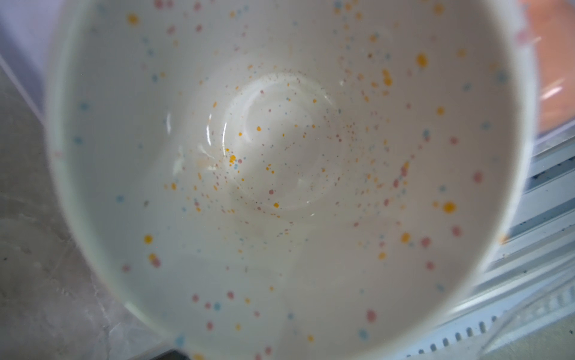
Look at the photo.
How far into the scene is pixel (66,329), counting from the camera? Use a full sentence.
Pixel (66,329) sits 15.1 centimetres from the camera.
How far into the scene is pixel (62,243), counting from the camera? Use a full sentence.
Pixel (62,243) sits 13.9 centimetres from the camera.
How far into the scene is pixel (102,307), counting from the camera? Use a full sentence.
Pixel (102,307) sits 14.9 centimetres from the camera.
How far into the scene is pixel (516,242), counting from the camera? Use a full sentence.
Pixel (516,242) sits 15.3 centimetres from the camera.
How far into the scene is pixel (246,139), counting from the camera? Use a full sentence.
Pixel (246,139) sits 12.1 centimetres from the camera.
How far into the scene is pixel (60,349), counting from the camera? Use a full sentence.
Pixel (60,349) sits 15.4 centimetres from the camera.
